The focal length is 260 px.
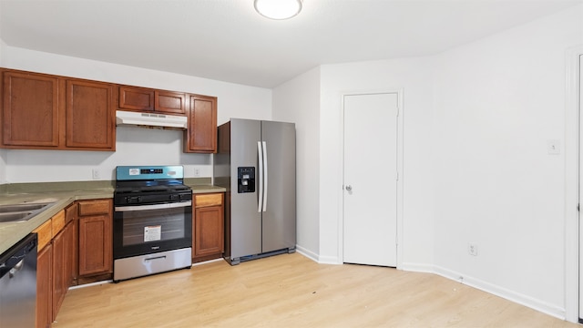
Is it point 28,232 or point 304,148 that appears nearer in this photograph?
point 28,232

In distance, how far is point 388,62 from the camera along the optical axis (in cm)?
305

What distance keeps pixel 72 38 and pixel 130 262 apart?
90.1 inches

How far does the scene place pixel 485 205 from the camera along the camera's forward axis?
2527mm

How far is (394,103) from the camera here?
3.03 metres

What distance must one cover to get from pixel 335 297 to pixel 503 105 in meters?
2.34

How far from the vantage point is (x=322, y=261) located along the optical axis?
322 centimetres

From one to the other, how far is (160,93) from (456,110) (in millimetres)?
3352

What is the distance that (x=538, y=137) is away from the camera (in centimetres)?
221

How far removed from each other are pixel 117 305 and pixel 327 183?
7.86ft

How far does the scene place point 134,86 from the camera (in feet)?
10.2

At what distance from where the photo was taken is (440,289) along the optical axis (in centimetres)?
254

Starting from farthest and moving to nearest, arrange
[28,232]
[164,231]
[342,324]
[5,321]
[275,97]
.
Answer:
1. [275,97]
2. [164,231]
3. [342,324]
4. [28,232]
5. [5,321]

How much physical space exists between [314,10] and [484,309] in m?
2.83

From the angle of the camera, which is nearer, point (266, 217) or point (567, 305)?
point (567, 305)

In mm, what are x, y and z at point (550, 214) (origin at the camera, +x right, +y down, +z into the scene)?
(2134, 416, 2154)

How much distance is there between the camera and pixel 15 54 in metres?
2.73

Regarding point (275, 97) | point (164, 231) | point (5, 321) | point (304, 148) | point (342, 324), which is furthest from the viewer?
point (275, 97)

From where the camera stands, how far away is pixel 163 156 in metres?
3.46

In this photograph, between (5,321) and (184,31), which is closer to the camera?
(5,321)

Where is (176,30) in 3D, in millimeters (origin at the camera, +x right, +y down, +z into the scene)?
(-1049, -1214, 2381)

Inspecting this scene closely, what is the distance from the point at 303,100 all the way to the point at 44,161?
3075 millimetres

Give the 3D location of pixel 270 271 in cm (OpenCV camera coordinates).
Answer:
(-24, 123, 297)
